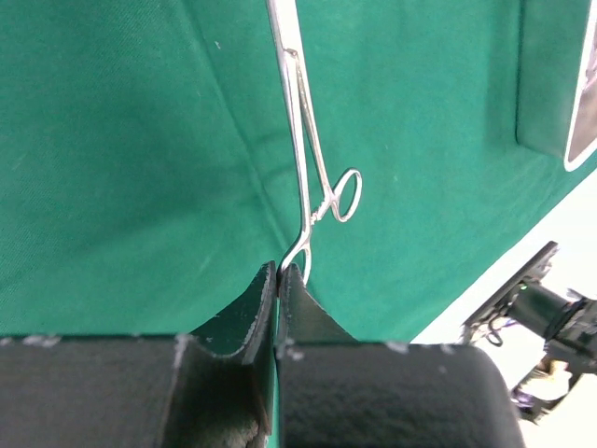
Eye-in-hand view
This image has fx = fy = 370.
Compare point (51, 332) with point (68, 45): which one is closer to the camera?
point (68, 45)
Is point (564, 83) less than 20 centimetres from the camera? Yes or no?
no
Depth reading at point (145, 127), in centimeters? Round it. Write numbers in words.
fourteen centimetres
